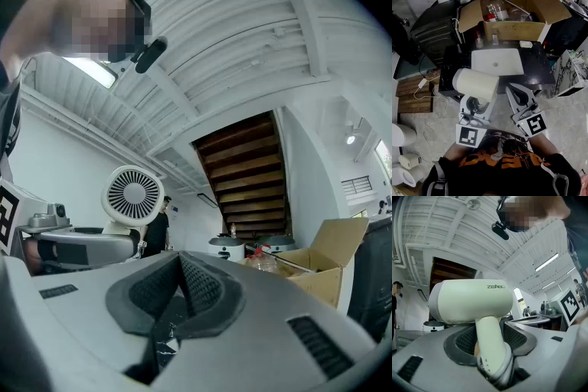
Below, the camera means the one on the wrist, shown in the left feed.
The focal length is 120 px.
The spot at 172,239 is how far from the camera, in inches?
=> 112.2 inches
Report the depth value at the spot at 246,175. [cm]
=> 192.0 centimetres
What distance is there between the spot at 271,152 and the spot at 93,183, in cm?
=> 291.5 centimetres
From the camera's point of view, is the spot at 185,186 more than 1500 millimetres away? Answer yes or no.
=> yes
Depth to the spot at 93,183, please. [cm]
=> 153.2 centimetres
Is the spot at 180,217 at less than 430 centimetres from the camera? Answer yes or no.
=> yes
